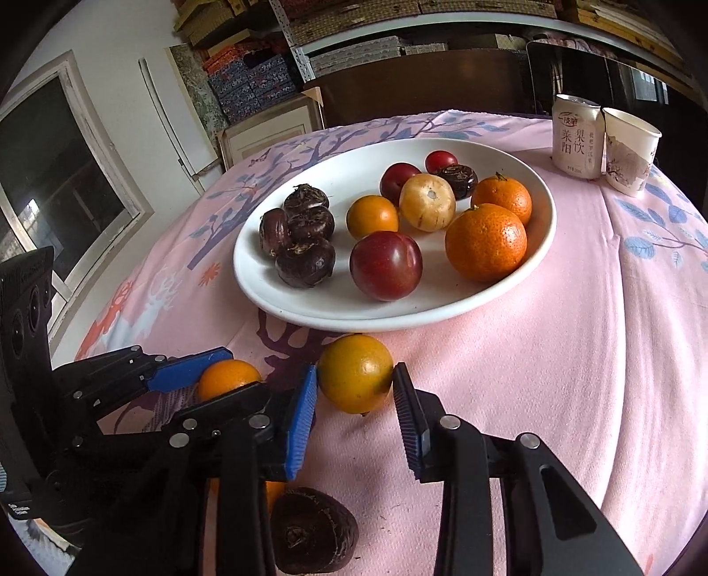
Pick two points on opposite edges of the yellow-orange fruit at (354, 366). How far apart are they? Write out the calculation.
True size ≈ 3.7 cm
Opposite edges: (350, 414), (358, 333)
Apparent size = √((358 - 350)² + (414 - 333)²) = 81 px
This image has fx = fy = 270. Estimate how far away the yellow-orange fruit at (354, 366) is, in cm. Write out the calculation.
Depth = focal length × true size / apparent size = 270 × 3.7 / 81 = 12.3 cm
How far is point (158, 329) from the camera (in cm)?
23.8
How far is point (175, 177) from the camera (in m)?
1.069
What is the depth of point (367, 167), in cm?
28.1
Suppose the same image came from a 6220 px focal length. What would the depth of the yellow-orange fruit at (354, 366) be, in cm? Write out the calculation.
Depth = focal length × true size / apparent size = 6220 × 3.7 / 81 = 284.1 cm
